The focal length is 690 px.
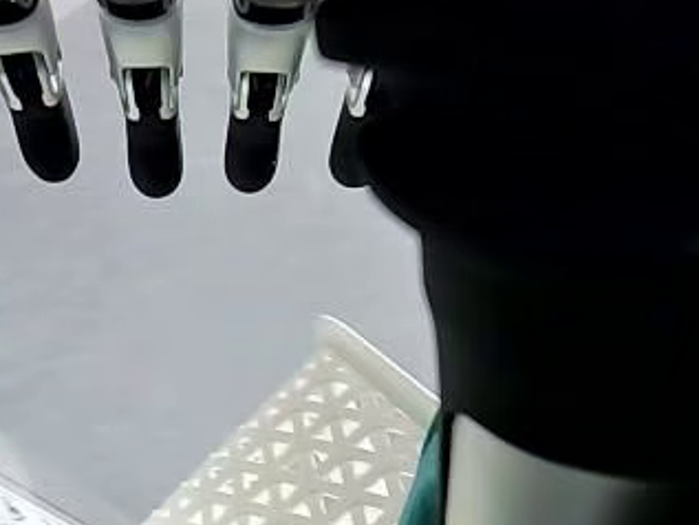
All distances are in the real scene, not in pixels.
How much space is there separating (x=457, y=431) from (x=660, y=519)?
0.067 ft

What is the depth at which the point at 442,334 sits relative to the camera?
75 millimetres

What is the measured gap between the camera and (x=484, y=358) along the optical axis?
0.228 ft

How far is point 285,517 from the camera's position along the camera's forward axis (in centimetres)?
26.7

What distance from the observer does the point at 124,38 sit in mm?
141

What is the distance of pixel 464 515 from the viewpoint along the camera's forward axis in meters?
0.08

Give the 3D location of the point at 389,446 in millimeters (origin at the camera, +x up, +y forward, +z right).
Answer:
(-75, 278, 15)

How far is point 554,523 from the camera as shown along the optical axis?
75 millimetres

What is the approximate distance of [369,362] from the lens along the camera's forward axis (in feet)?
1.00

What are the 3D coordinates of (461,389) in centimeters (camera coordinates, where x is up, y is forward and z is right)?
(-1.4, 7.5, 1.2)

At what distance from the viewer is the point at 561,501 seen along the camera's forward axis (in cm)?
7.3

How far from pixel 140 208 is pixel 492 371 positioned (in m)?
0.95

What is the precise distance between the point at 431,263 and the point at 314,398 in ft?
0.78

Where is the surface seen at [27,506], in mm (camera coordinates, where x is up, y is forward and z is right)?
(-90, 233, -118)

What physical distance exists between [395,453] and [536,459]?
0.21 meters

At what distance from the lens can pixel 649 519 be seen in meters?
0.07
